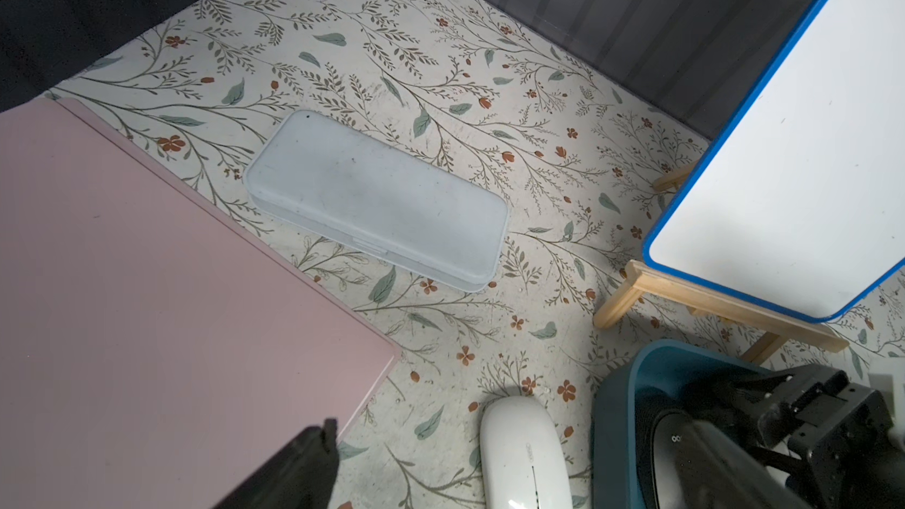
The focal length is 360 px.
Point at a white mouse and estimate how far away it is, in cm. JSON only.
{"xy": [522, 456], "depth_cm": 24.8}
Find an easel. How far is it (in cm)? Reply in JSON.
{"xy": [645, 281], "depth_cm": 28.3}
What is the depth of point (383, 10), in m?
0.439
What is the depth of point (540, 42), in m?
0.528
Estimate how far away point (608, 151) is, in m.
0.475
